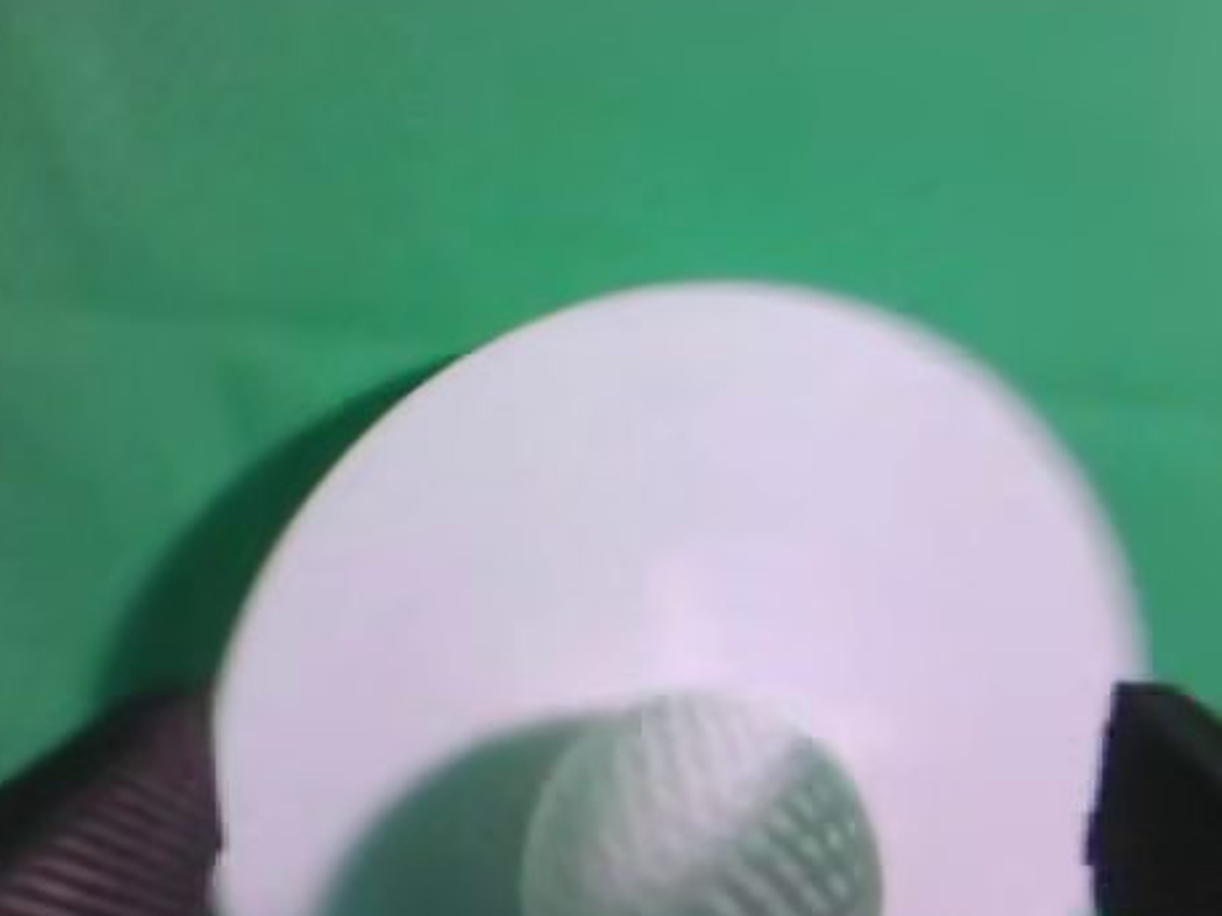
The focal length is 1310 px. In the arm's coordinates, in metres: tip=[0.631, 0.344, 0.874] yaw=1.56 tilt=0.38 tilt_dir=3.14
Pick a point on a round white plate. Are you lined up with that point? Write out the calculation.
Round white plate: at (698, 483)
Where the gripper would land: (661, 677)
Offset right in the image ≈ 0.005 m
Offset up in the image ≈ 0.027 m
Image right, in the arm's axes = (cos(yaw), sin(yaw)) = (cos(1.56), sin(1.56)) = (0.011, 1.000)
Image up, in the arm's axes = (-sin(yaw), cos(yaw)) = (-1.000, 0.011)
Move = offset right * image right + offset up * image up = 0.005 * (0.011, 1.000) + 0.027 * (-1.000, 0.011) = (-0.027, 0.005) m
Target = tip + move = (0.631, 0.344) + (-0.027, 0.005) = (0.604, 0.349) m
Distance to move = sqrt((-0.027)^2 + 0.005^2) = 0.027 m
Lined up (within 0.02 m)? 0.027 >= 0.02, so no
